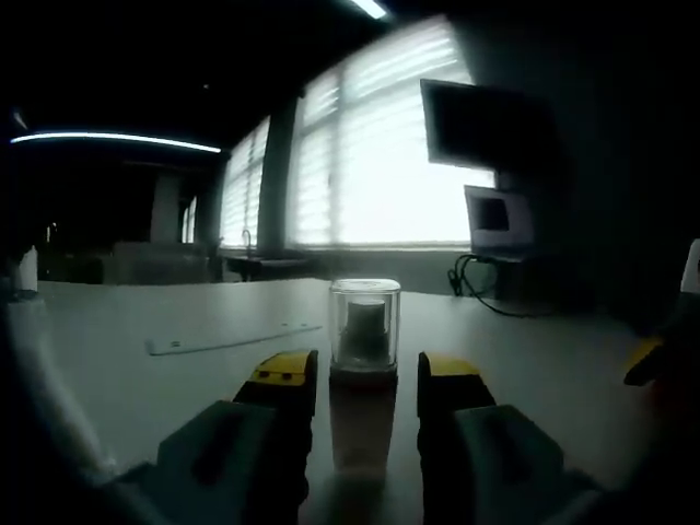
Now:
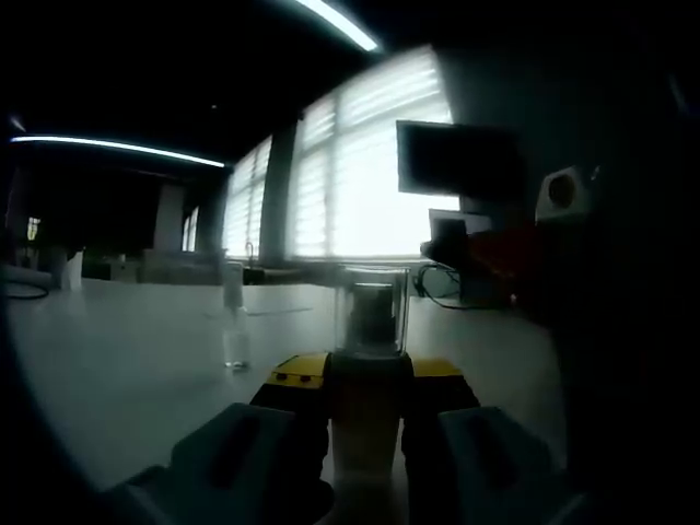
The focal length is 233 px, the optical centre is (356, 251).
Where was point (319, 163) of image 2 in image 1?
[322, 141]
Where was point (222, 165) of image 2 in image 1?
[218, 150]
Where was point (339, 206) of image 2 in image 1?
[346, 186]
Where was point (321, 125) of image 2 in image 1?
[323, 100]
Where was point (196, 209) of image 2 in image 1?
[194, 198]
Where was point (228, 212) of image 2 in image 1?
[225, 200]
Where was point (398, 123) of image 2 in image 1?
[424, 83]
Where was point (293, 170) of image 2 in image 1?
[294, 150]
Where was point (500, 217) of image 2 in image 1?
[536, 198]
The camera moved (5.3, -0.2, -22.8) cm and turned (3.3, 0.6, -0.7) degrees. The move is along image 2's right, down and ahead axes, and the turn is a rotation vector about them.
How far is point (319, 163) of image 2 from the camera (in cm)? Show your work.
Match in image 1: (322, 141)
Lens distortion: too large to triangulate
Depth by eye ≈ 212.4 cm
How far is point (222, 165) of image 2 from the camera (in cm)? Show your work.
Match in image 1: (218, 150)
Lens distortion: too large to triangulate
Depth by eye ≈ 358.7 cm
